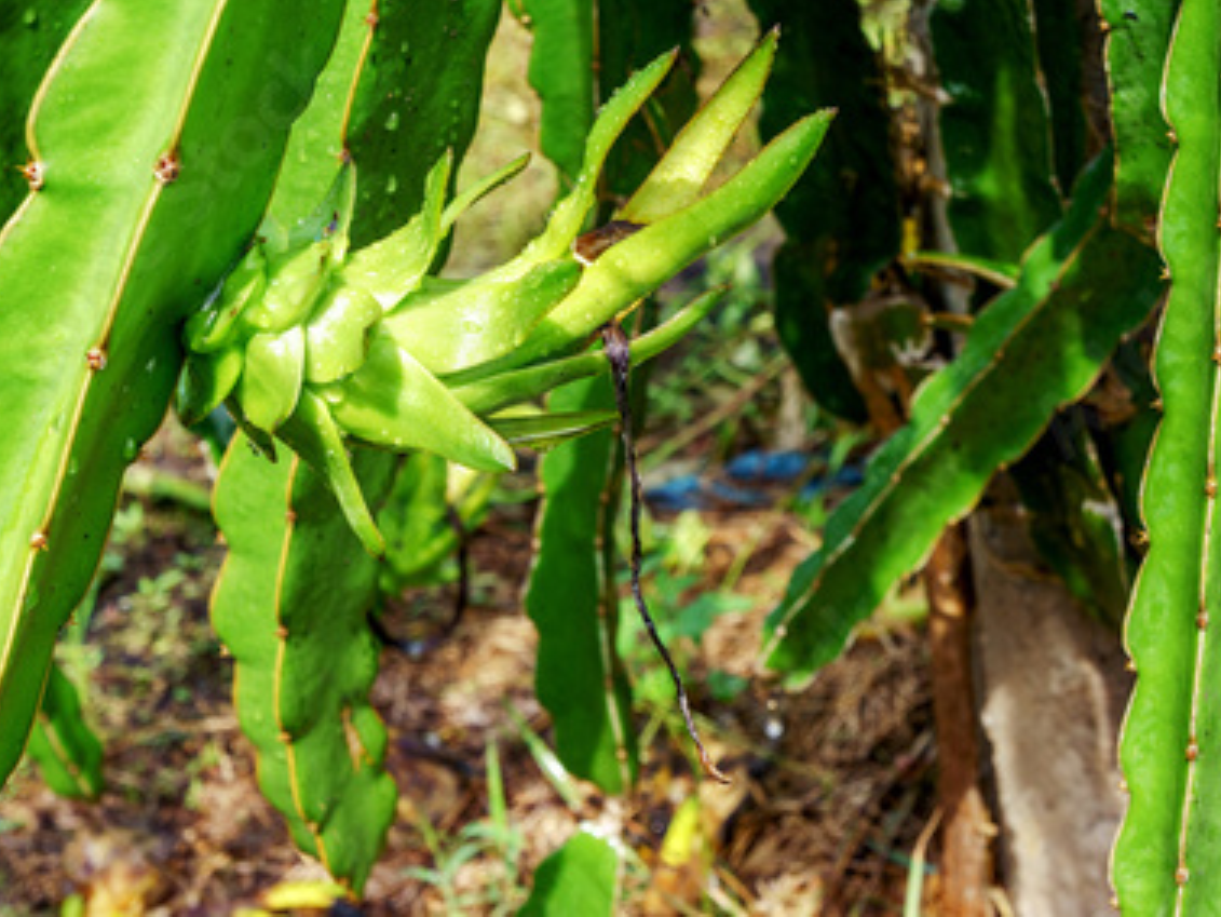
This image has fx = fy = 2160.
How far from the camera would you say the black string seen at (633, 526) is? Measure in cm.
60.8cm.
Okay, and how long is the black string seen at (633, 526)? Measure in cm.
I'd put the black string seen at (633, 526) at 13.0cm.
